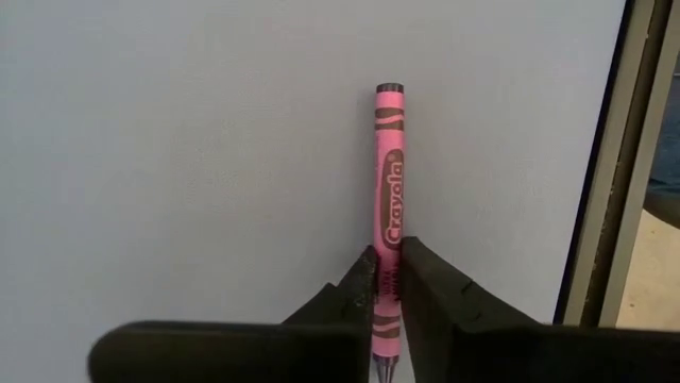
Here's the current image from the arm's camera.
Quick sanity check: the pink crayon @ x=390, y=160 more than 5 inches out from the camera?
No.
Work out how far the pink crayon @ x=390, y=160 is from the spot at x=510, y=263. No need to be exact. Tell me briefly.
2 inches or so.
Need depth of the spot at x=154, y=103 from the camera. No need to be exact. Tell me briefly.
Maybe 4 inches.
